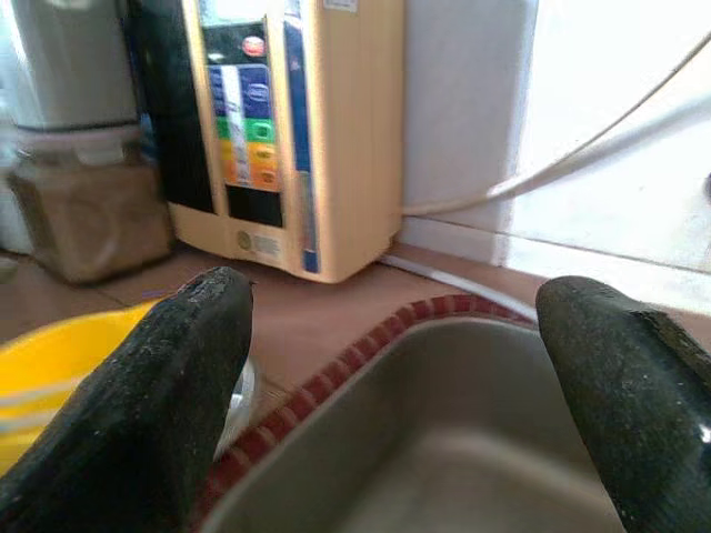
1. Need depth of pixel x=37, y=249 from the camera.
44 centimetres
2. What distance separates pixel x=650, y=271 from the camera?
38 centimetres
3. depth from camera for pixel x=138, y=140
43 centimetres
